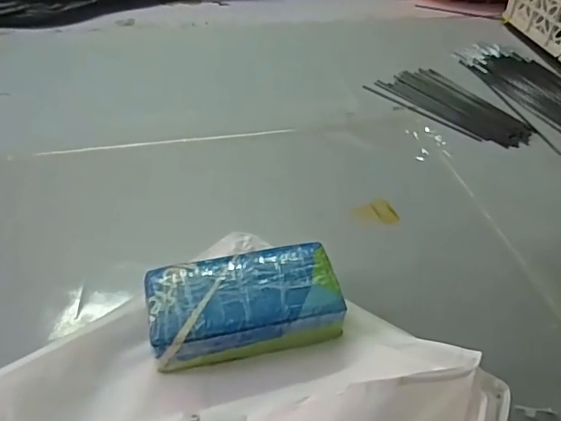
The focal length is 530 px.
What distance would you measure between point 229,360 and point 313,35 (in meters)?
0.81

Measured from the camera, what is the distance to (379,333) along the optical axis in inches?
22.97

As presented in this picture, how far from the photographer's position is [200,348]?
53.7 centimetres

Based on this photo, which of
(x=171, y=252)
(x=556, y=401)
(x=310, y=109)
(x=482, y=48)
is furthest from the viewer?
(x=482, y=48)

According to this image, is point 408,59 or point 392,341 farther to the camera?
point 408,59

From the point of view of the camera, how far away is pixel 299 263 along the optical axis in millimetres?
595

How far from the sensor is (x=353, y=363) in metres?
0.57

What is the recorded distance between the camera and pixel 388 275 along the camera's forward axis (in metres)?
0.67

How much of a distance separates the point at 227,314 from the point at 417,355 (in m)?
0.20

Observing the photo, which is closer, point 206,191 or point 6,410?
point 6,410

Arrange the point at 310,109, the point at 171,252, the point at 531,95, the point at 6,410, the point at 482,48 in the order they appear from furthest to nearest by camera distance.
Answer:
the point at 482,48, the point at 531,95, the point at 310,109, the point at 171,252, the point at 6,410

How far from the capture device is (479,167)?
0.86 m

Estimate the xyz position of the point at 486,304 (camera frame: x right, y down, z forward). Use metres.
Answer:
(0.251, 0.115, 0.642)

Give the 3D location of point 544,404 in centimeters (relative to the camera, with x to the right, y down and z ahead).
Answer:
(27.3, 20.0, 54.6)

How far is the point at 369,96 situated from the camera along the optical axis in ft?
3.24

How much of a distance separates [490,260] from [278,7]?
869 mm

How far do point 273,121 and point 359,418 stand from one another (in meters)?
0.55

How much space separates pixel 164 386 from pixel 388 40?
91.3cm

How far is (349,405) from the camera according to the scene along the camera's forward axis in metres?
0.47

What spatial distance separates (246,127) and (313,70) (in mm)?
245

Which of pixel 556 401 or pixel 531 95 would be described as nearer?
pixel 556 401

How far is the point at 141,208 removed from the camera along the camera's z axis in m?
0.83

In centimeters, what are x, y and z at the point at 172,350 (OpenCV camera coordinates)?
(-10.4, 13.4, 52.4)
